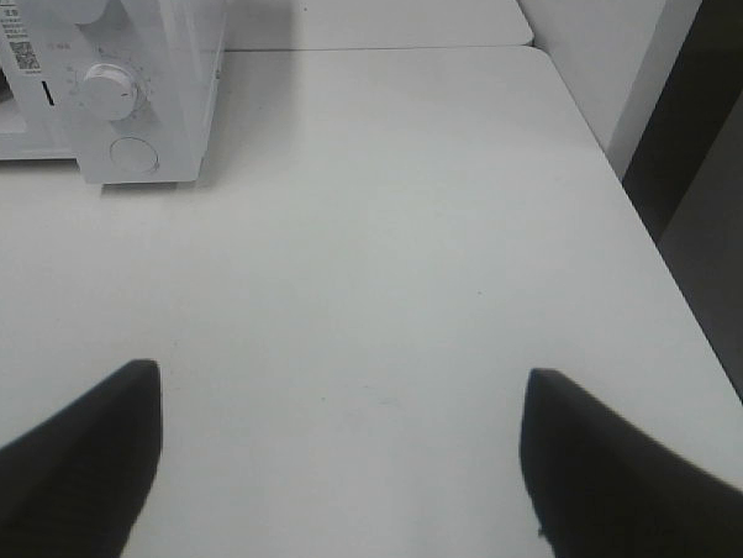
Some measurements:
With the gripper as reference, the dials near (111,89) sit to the left.
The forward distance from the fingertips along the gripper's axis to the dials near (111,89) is 13.3 inches.
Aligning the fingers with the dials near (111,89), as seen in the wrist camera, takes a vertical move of 0.8 inches up.
